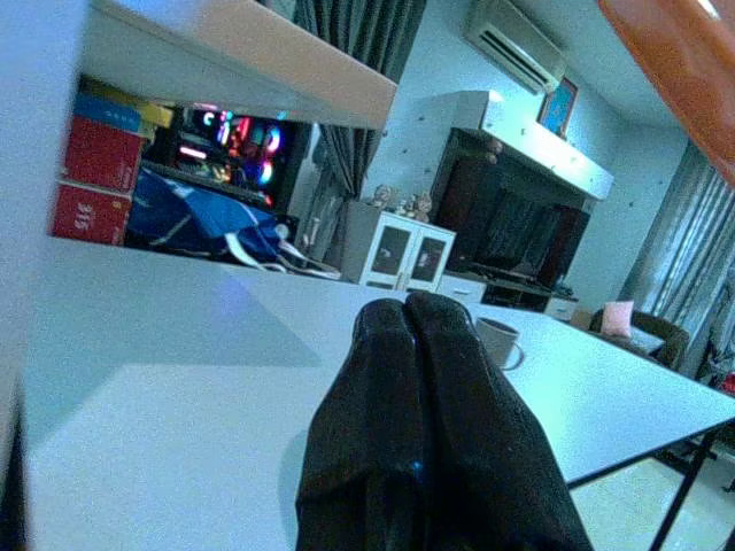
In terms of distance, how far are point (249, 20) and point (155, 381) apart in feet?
0.975

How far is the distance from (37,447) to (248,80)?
0.945 feet

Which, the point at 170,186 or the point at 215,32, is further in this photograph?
the point at 170,186

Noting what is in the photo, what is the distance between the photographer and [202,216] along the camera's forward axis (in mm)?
925

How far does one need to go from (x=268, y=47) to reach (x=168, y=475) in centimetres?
28.4

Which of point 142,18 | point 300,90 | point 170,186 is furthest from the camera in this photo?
point 170,186

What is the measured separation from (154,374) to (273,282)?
464 millimetres

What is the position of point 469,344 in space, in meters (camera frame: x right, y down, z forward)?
(0.016, 0.012, 0.077)

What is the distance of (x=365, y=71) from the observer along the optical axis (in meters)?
0.357

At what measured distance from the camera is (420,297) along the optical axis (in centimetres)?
9.6

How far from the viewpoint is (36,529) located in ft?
0.786

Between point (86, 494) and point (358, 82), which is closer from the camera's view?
point (86, 494)

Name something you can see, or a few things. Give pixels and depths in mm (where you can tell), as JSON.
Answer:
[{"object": "white table", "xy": [173, 380], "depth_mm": 415}, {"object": "mug", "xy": [500, 342]}]

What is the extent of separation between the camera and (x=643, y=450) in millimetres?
624

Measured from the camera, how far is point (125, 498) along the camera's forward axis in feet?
0.899

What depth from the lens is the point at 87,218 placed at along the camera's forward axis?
28.53 inches

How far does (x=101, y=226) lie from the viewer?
743mm

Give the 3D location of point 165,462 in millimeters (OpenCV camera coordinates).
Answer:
(-138, 126, 313)
